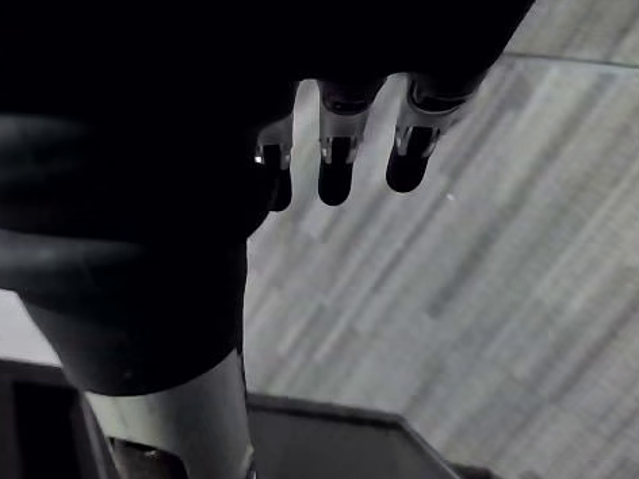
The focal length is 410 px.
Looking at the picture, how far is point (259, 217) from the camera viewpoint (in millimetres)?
66

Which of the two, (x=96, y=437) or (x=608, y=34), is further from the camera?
(x=608, y=34)

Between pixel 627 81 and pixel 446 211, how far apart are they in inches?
12.27

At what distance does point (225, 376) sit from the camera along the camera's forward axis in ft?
0.22

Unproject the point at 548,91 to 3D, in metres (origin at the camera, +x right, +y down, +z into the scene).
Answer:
(0.382, -0.246, 0.760)

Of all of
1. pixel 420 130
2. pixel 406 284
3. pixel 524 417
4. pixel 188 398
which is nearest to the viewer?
pixel 188 398

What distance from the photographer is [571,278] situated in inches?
24.70

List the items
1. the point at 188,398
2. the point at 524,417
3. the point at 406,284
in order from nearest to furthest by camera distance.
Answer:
the point at 188,398 → the point at 524,417 → the point at 406,284

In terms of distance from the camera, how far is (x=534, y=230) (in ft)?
2.26

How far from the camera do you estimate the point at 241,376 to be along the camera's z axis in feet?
0.24

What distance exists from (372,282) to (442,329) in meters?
0.17

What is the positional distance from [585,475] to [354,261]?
19.94 inches

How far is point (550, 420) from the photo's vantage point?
56.6 centimetres

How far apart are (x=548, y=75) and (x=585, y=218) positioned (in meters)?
0.28

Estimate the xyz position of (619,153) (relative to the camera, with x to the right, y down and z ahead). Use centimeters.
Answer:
(43.2, -12.2, 65.5)

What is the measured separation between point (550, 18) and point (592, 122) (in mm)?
239

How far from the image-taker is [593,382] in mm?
558

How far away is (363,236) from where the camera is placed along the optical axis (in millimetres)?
882

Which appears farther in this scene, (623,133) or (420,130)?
(623,133)

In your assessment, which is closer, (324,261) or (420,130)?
(420,130)

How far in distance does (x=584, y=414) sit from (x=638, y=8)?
626mm

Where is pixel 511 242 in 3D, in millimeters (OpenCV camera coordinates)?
(307, 8, 701)

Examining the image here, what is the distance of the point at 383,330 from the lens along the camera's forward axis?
776 millimetres
